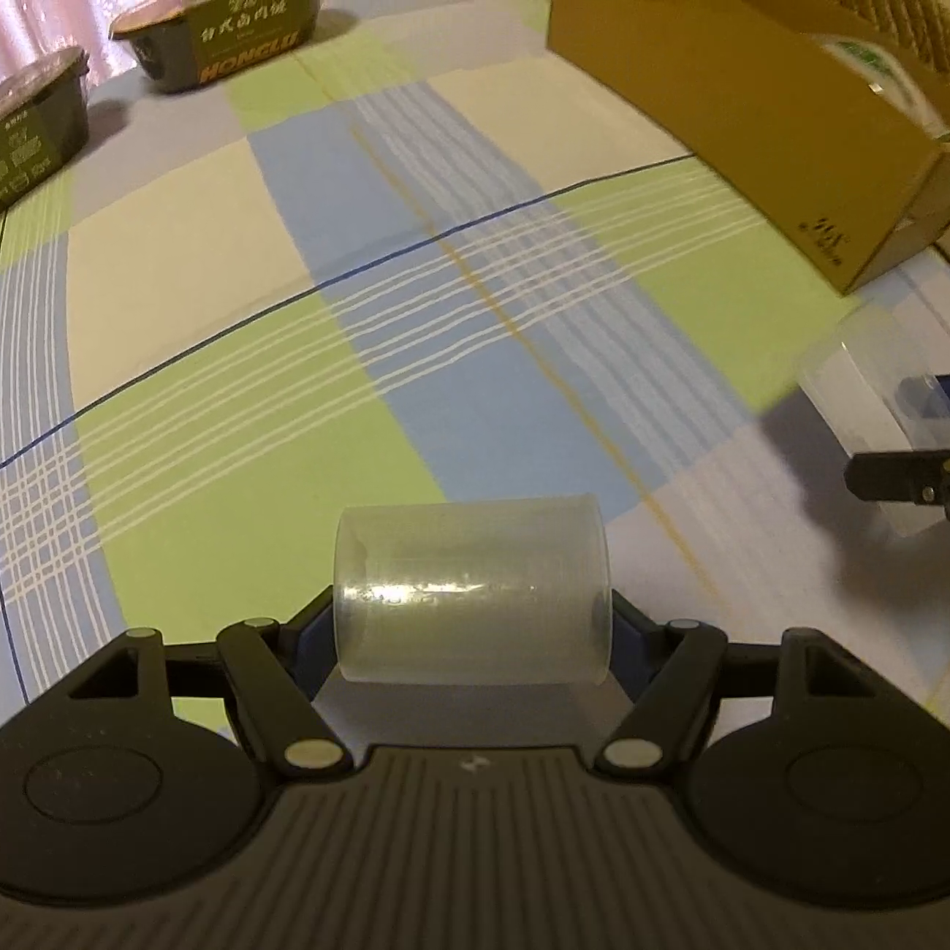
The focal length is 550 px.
Grasp planning: width of the translucent plastic cup near (x=472, y=584), in mm? No need to be exact. Tell me briefly.

Close to 47 mm.

Compute the depth of the cardboard box near (x=778, y=139) in camera coordinates. [mm] No need to be exact. Tell me briefly.

Somewhere near 250 mm.

Okay, and how long is the translucent plastic cup near (x=472, y=584), in mm? No need to be exact. Tell me briefly.

Approximately 68 mm.

Tell me the distance from the camera to the translucent plastic cup near (x=472, y=584). [mm] No need to be exact. Tell me briefly.

Looks like 130 mm.

How far is the cardboard box near (x=778, y=139) from the translucent plastic cup near (x=472, y=584), in mm? No need to be exact. Tell me briefly.

Estimated: 317 mm.

